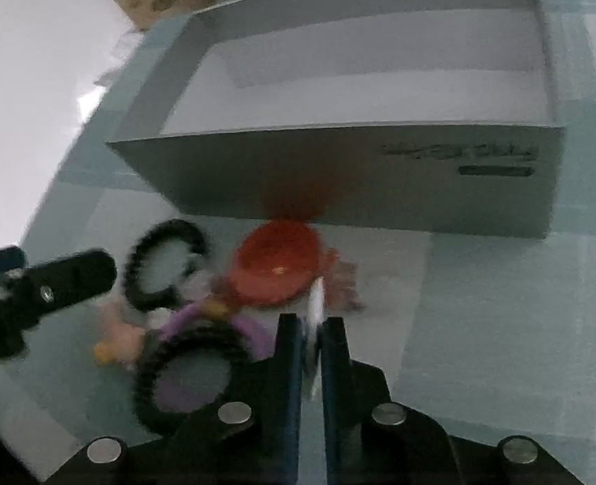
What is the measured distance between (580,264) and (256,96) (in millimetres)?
196

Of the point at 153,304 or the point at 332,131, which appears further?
the point at 153,304

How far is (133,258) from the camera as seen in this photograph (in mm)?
216

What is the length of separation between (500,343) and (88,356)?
199mm

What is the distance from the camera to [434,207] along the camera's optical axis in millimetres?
146

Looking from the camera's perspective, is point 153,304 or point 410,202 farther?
point 153,304

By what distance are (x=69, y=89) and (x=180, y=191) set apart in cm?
103.0

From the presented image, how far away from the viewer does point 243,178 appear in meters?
0.169

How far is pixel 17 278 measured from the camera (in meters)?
0.119

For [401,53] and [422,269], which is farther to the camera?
[401,53]

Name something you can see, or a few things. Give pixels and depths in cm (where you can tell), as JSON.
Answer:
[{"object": "black bead bracelet", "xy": [191, 375]}, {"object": "white round badge", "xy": [315, 307]}, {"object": "open grey box", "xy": [356, 182], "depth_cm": 14.6}, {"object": "black spiral hair tie", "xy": [164, 264]}, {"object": "purple ring", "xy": [246, 326]}, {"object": "red badge", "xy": [277, 264], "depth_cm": 17.8}]

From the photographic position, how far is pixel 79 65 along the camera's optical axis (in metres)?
0.978

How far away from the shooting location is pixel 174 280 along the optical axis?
202 millimetres

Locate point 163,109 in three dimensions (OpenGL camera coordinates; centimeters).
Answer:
(-7.0, 6.8, -20.3)

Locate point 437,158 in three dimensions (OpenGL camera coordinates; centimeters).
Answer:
(4.2, 2.5, -12.1)

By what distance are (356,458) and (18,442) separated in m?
0.236

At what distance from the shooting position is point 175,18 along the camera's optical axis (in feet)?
1.167

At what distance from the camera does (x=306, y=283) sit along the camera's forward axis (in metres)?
0.168
